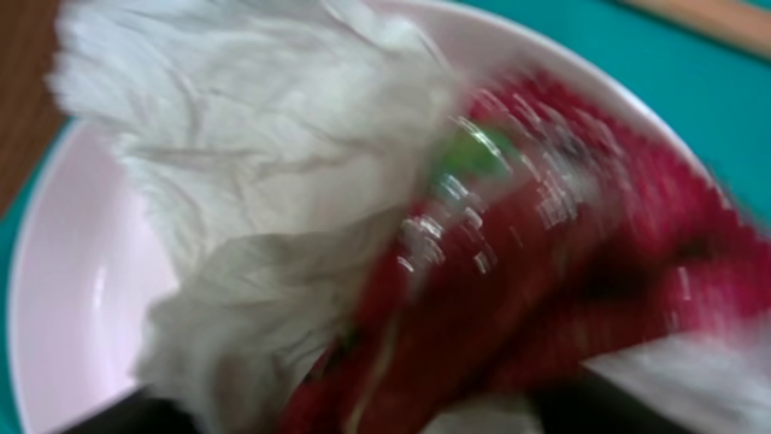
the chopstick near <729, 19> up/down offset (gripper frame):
2.9 inches up
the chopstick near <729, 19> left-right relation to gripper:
Right
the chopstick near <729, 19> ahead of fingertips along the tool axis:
1.0 inches
